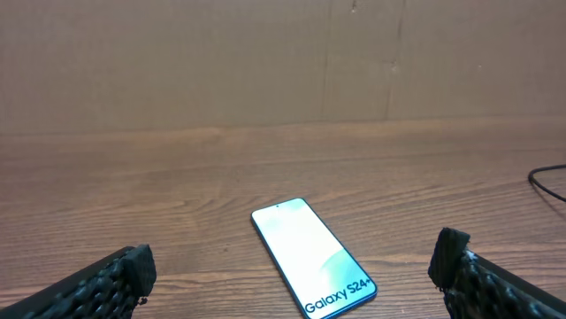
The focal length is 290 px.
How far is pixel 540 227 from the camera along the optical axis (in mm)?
348

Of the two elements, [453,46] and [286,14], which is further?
[453,46]

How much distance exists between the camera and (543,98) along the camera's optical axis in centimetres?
66.4

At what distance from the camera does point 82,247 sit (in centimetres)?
31.9

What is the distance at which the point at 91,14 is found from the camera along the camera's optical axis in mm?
480

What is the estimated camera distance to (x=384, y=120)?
25.09 inches

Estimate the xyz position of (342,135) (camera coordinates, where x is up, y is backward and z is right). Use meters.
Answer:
(0.050, -0.569, 0.116)

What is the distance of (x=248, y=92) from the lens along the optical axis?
57.8cm

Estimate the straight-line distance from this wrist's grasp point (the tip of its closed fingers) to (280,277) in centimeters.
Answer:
20.8

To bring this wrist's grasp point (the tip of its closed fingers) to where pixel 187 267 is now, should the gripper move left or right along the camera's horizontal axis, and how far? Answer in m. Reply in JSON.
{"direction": "left", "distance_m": 0.099}

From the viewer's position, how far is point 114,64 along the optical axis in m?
0.521

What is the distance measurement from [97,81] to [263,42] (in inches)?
12.55

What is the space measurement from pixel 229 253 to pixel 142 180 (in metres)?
0.207

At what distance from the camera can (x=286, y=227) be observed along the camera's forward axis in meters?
0.334

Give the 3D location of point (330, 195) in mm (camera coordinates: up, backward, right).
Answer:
(-49, -402, 65)

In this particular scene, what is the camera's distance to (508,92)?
0.647 meters

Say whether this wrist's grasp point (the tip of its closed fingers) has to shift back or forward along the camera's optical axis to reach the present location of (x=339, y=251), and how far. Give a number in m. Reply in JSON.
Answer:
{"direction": "forward", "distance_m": 0.209}

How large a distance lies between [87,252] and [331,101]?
19.20 inches

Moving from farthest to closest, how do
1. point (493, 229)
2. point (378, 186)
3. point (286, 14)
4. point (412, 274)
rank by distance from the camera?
point (286, 14), point (378, 186), point (493, 229), point (412, 274)

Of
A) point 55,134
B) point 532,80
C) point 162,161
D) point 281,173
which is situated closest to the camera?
point 281,173

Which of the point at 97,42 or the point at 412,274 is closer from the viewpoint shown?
the point at 412,274

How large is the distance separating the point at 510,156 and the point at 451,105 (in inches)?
7.43

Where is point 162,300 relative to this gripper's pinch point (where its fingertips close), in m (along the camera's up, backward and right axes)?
(-0.096, -0.169, -0.112)

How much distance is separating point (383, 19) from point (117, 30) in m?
0.485

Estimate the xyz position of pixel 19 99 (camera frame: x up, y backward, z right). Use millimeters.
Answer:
(113, -528, -491)

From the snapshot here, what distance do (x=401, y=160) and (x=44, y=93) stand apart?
0.655m

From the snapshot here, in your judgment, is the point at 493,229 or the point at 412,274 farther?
the point at 493,229
